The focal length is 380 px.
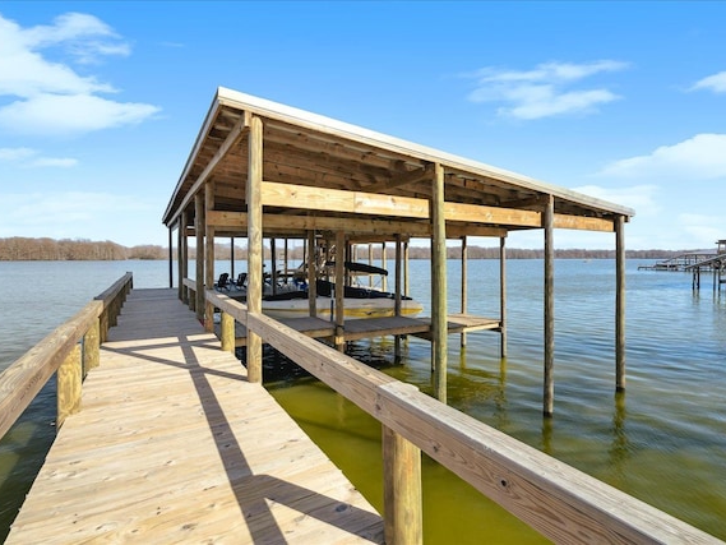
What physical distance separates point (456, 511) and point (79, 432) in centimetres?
444

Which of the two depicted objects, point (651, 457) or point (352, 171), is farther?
point (352, 171)

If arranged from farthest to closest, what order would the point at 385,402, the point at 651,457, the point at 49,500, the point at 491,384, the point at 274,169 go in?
1. the point at 491,384
2. the point at 274,169
3. the point at 651,457
4. the point at 49,500
5. the point at 385,402

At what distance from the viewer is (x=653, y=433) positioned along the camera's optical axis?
729cm

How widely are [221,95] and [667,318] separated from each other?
24.5 metres

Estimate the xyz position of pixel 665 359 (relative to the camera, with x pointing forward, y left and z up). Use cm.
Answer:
(1229, -989, -283)

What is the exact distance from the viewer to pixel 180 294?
13622mm

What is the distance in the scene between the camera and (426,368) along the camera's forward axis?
1189 cm

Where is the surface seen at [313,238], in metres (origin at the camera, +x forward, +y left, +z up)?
(10.54, 1.36, 0.95)

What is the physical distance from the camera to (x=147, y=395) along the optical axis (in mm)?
4483

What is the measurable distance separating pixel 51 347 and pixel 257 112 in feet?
11.1

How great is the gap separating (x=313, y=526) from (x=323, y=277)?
20.2 meters

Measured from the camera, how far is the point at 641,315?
21.3m

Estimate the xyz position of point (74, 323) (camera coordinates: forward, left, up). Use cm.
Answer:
(413, 306, -54)

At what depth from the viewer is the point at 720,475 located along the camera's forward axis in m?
5.89

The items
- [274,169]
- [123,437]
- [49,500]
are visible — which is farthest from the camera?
[274,169]

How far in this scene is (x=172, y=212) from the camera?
49.5 ft

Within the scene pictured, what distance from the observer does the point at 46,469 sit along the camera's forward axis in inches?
115

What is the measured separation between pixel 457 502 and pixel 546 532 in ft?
15.5

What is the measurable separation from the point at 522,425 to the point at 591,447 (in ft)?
4.08

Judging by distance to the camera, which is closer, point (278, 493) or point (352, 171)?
point (278, 493)

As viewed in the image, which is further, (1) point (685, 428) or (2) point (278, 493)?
(1) point (685, 428)

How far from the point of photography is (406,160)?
6768mm
